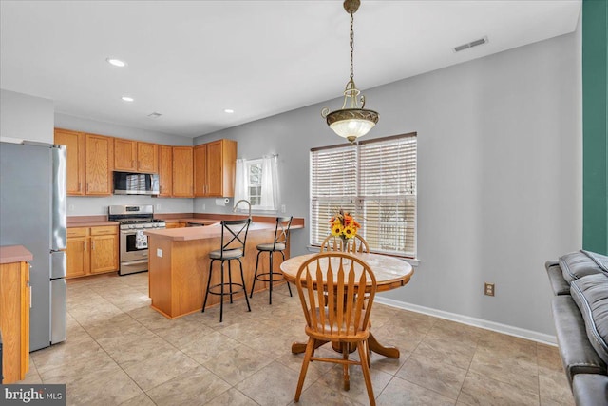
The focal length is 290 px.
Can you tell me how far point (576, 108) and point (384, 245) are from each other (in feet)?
6.94

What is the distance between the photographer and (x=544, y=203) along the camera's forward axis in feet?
8.36

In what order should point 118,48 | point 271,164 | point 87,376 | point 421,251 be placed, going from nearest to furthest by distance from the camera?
point 87,376 < point 118,48 < point 421,251 < point 271,164

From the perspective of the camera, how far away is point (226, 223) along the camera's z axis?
3072 mm

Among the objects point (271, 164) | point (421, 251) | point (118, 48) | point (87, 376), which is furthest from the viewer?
point (271, 164)

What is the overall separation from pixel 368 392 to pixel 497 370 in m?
1.14

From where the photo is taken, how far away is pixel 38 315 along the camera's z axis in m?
2.37

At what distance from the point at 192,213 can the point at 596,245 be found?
627 cm

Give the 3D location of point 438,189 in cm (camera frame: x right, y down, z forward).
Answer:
(142, -14, 310)

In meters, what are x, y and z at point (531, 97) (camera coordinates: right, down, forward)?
(2.02, -0.93, 2.60)

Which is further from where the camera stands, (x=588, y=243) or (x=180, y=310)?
(x=180, y=310)

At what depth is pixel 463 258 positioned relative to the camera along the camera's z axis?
9.68 ft

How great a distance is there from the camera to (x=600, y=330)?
0.69 m

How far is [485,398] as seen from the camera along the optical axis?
1834mm

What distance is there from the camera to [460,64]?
2.96m

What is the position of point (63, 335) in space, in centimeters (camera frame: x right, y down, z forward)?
(-204, 112, 249)

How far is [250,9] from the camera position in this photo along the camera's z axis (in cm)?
217

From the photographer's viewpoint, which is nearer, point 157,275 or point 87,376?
point 87,376

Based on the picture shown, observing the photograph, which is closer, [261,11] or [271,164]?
[261,11]

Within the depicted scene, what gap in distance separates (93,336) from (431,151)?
374 centimetres

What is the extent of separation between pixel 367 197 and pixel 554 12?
226 centimetres

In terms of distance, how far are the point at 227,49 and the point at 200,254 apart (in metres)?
2.14

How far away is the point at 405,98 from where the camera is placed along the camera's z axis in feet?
10.9
